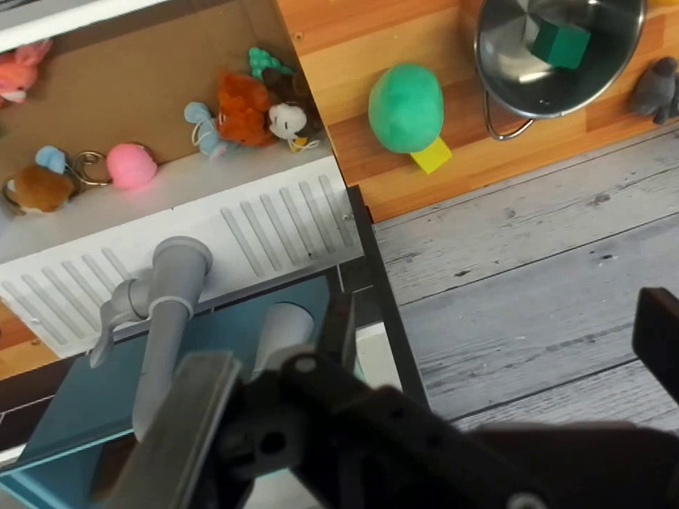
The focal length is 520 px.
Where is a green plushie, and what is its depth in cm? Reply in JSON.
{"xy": [405, 96], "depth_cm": 37.9}
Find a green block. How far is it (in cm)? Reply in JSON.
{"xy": [562, 39], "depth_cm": 39.3}
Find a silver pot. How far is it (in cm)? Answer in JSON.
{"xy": [540, 90], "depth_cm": 42.2}
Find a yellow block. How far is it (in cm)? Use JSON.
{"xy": [431, 158], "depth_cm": 43.8}
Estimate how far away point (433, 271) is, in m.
0.430
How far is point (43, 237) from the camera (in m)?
0.468
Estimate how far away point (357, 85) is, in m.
0.418
